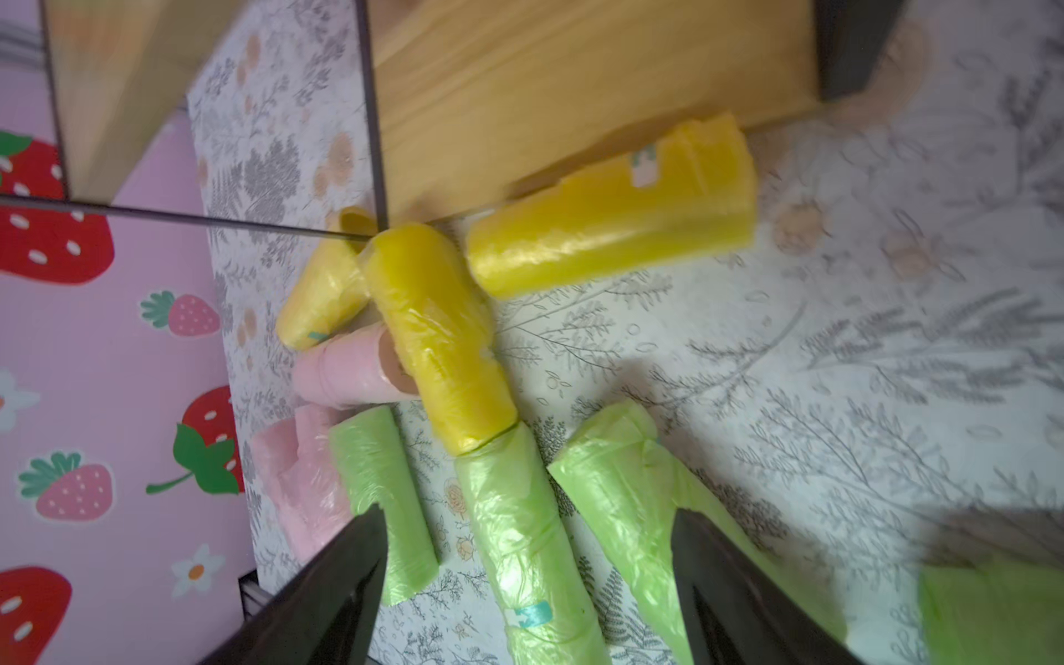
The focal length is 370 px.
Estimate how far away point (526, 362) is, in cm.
25.0
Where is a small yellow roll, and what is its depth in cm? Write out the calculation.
Pixel: (434, 308)
Edge pixels: (396, 227), (492, 437)
Size in the image = sqrt((492 - 396)^2 + (437 - 227)^2) = 231 px
True size: about 13.7 cm
Distance from the camera = focal length * true size / size in the image = 370 * 13.7 / 231 = 21.9 cm
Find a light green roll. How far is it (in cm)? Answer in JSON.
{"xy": [626, 483], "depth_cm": 17.0}
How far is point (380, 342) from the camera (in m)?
0.27
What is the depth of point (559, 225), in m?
0.17
